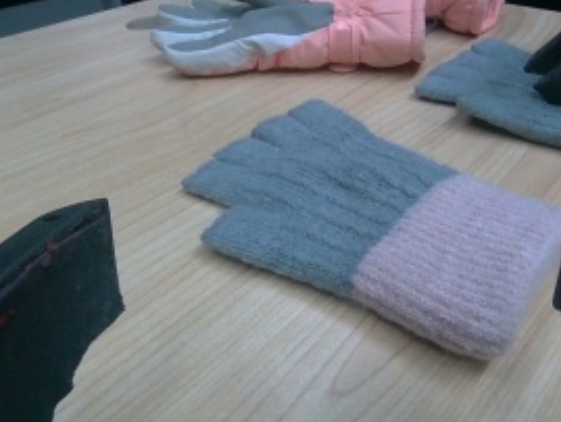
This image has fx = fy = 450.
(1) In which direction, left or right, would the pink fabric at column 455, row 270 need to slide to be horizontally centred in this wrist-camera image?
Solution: left
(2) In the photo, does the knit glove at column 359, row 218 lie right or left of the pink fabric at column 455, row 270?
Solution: left
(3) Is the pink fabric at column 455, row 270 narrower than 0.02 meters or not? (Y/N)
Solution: N
